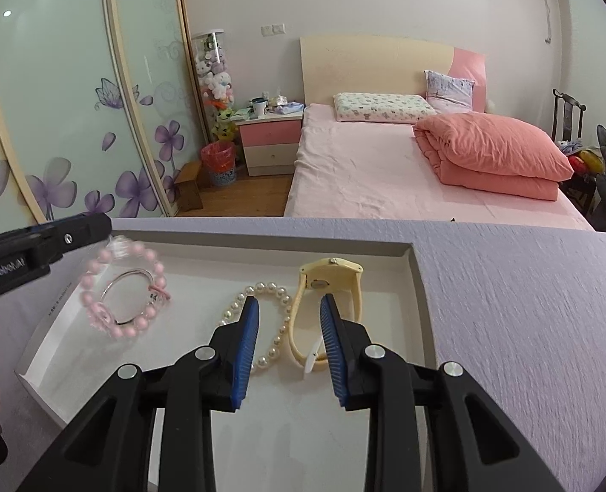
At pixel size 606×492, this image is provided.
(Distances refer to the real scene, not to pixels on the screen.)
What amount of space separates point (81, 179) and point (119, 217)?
32.7 cm

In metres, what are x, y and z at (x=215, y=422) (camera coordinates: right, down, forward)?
(-0.055, 0.117, 0.137)

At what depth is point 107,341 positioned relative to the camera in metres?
0.18

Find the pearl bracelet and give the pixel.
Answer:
(267, 322)

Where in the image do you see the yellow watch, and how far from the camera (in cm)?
(331,270), 18.7 cm

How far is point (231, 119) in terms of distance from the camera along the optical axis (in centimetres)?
162.2

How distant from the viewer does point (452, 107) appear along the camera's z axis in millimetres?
1437

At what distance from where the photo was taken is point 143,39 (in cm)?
100.1

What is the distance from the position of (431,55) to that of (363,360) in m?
2.17

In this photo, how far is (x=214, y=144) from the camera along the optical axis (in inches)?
72.15

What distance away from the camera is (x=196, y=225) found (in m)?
0.30

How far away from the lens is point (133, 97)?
106.0 centimetres

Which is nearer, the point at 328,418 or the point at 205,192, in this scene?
the point at 328,418

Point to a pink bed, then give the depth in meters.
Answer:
[418,173], 0.964 meters

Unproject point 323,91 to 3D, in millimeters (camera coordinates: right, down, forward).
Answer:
(160, -1130, 1691)

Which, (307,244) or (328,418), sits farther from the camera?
(307,244)

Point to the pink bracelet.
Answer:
(124, 290)

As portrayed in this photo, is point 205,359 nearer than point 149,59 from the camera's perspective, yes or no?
Yes

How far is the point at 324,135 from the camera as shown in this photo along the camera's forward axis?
1.31 metres

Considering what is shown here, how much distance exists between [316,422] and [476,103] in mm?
2309

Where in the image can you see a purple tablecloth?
(524, 322)

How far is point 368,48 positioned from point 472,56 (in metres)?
0.87

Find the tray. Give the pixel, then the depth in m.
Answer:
(416,301), 0.177 m
